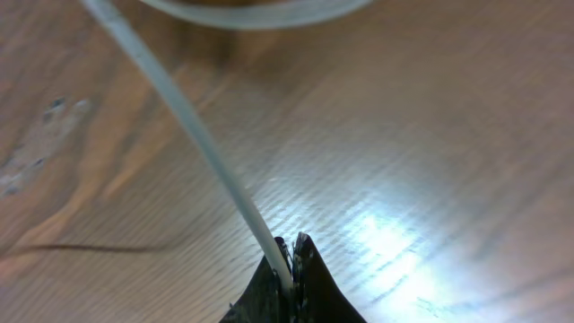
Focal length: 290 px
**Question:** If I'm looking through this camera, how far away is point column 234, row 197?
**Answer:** 170 mm

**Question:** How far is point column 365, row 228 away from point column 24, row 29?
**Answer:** 209 mm

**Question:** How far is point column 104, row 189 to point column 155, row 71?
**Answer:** 77 mm

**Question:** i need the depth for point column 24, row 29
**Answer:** 143 mm

